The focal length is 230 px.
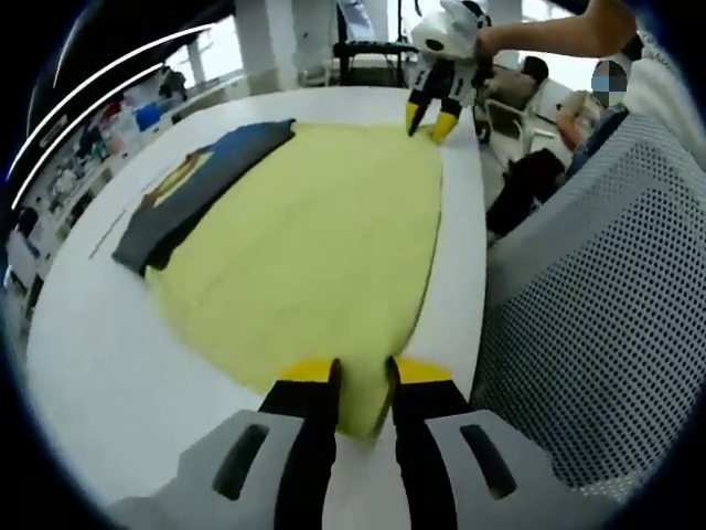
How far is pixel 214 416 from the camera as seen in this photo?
0.319ft

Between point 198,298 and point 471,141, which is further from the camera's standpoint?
point 471,141

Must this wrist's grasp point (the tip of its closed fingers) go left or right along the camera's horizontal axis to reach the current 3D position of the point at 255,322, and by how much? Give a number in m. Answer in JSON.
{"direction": "left", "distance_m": 0.067}

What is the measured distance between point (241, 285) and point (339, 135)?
9.79 inches

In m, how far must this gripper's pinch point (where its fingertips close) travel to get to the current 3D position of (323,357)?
0.020

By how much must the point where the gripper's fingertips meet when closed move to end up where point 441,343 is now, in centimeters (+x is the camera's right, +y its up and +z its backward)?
(4.9, 0.0, -0.3)

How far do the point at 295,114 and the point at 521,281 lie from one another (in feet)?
1.553

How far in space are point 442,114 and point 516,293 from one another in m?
0.239

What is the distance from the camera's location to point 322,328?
0.441 ft

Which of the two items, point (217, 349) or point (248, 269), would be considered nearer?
point (217, 349)

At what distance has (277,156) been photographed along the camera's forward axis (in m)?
0.271

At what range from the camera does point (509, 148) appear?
123.5 cm

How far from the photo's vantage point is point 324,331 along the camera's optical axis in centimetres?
13.3

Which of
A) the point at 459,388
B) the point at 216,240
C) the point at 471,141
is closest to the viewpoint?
the point at 459,388

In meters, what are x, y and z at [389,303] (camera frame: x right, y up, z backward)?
(0.017, -0.027, -0.144)

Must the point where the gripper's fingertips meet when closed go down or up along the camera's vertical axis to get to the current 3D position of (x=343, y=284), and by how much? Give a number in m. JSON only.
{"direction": "up", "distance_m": 0.034}

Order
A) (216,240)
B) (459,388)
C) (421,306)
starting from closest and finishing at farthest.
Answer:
(459,388) < (421,306) < (216,240)

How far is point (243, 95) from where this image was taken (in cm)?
213.6

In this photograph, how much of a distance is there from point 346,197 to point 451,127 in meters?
0.179

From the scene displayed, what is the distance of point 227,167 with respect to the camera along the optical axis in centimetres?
26.5

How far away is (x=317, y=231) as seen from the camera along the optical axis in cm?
18.3

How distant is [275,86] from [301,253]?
4079mm

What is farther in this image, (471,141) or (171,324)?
(471,141)

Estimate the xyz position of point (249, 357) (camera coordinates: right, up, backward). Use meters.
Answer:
(-0.069, -0.060, -0.122)

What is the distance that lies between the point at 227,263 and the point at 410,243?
5.71 inches

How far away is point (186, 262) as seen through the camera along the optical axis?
167mm

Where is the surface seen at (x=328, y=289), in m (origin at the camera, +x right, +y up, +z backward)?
(-0.023, -0.020, -0.151)
